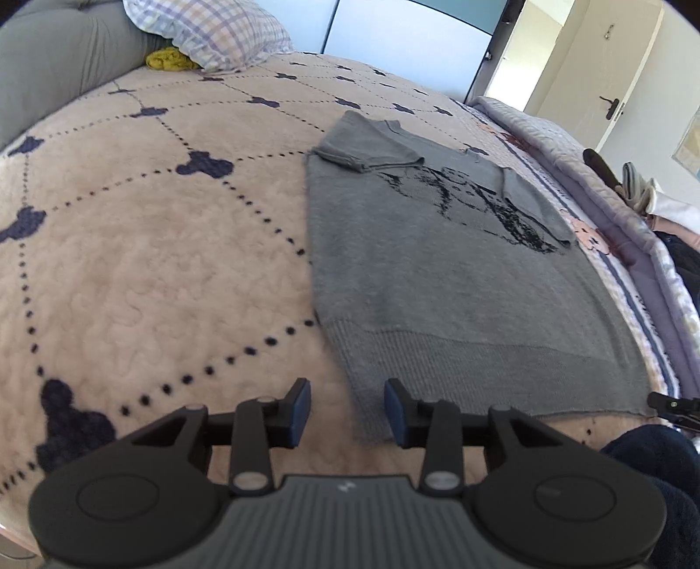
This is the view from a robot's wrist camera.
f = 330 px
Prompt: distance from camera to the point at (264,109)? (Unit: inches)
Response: 18

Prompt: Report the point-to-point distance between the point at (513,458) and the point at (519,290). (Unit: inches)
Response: 11

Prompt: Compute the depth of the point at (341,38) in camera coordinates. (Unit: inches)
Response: 52

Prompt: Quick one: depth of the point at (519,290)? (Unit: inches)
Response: 11

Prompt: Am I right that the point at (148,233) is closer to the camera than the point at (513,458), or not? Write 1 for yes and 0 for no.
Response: 0

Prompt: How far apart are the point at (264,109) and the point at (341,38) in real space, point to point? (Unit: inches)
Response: 56

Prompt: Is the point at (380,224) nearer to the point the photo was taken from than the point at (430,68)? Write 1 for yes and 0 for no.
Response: 1

